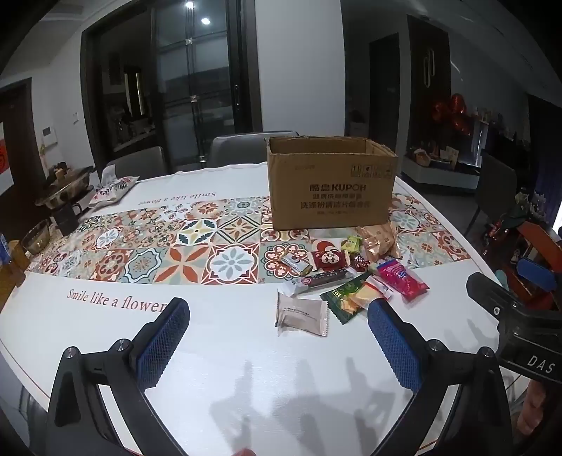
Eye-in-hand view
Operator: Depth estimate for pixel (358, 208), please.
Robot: I'd say 384 millimetres.
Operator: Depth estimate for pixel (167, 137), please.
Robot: I'd say 1438 millimetres.
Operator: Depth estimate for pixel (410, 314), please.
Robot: I'd say 246 millimetres.
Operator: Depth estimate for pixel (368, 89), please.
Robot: I'd say 2751 millimetres.
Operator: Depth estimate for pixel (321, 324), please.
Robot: I'd say 247 millimetres.
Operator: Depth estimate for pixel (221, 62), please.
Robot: I'd say 1125 millimetres.
